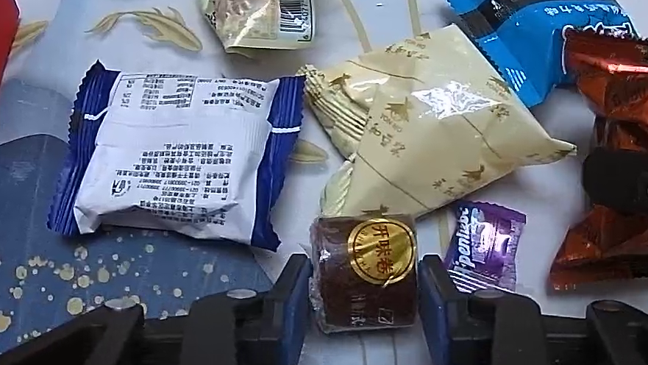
Hey, in this wrist-cam shot, is the purple candy down or up from the white-and-blue packet at (179, 153)?
down
which direction does the blue packet at (525, 29) need to be dragged to reach the gold label, right or left?
left
The gripper's maximum opening is 1.7 inches. Is the gold label narrow enough to go between the fingers?
yep
Considering the location of the cream packet at (421, 117), what displacement along the camera's left/right, up/down and forward/back would the gold label at (365, 274) need to reach it?
right: 0.7 inches, up: 1.7 inches, forward: 0.9 inches
In the picture, does the path from the cream packet at (421, 117) to the blue packet at (525, 29) go down or up?
up
Is the white-and-blue packet at (179, 153) positioned on the right or on the left of the purple candy, as seen in the image?
left
